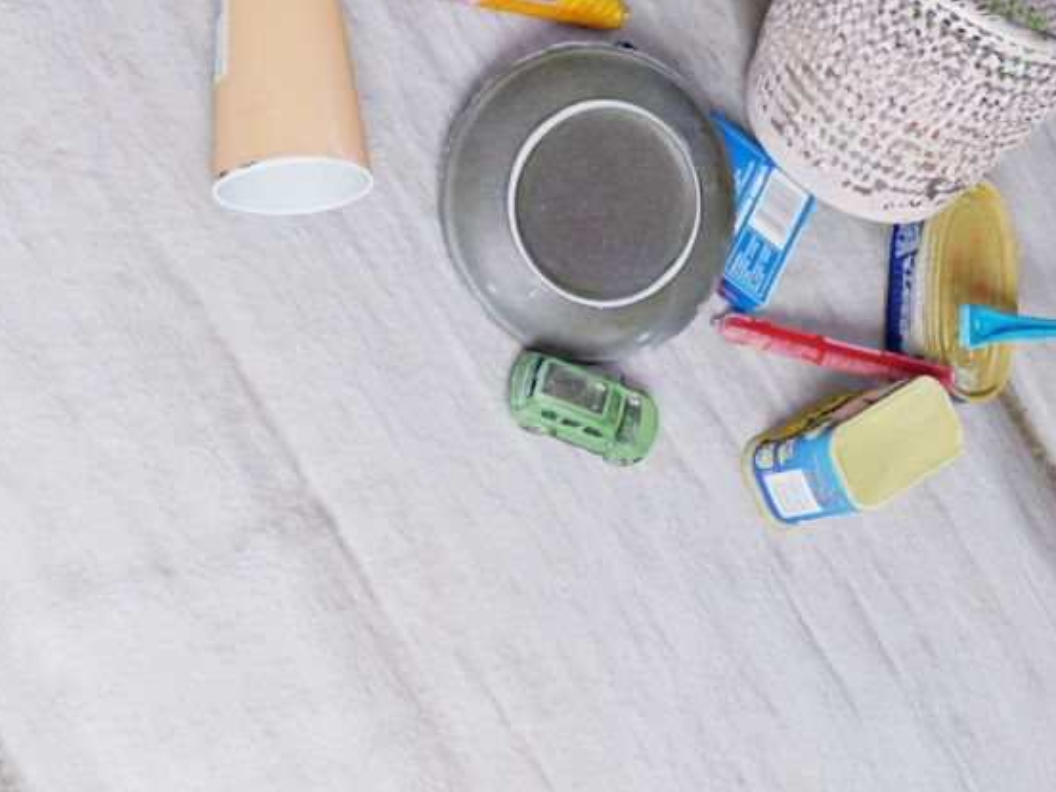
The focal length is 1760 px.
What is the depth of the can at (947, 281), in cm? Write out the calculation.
Edges: (985, 179), (976, 402)
True size ~ 14.0 cm
Apparent size = sqrt((985 - 976)**2 + (402 - 179)**2) = 223 px
Depth = focal length * true size / apparent size = 1760 * 14.0 / 223 = 110.5 cm
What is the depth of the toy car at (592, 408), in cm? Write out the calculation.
Edges: (507, 380), (656, 437)
True size ~ 8.6 cm
Apparent size = sqrt((656 - 507)**2 + (437 - 380)**2) = 160 px
Depth = focal length * true size / apparent size = 1760 * 8.6 / 160 = 94.6 cm
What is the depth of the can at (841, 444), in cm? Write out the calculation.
Edges: (755, 502), (954, 403)
True size ~ 12.8 cm
Apparent size = sqrt((954 - 755)**2 + (502 - 403)**2) = 222 px
Depth = focal length * true size / apparent size = 1760 * 12.8 / 222 = 101.5 cm
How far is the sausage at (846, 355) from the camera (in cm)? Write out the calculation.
Edges: (714, 322), (951, 383)
True size ~ 14.5 cm
Apparent size = sqrt((951 - 714)**2 + (383 - 322)**2) = 245 px
Depth = focal length * true size / apparent size = 1760 * 14.5 / 245 = 104.2 cm
